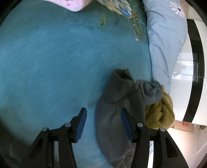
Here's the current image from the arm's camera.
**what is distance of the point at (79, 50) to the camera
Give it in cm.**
Approx. 11.5 centimeters

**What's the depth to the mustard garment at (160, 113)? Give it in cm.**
Approx. 19.8 centimeters

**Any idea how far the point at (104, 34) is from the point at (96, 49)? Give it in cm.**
Approx. 4.4 centimeters

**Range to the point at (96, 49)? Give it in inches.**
Approx. 5.4 inches

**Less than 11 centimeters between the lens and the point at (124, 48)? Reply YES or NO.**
NO

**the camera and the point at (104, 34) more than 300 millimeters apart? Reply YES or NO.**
NO

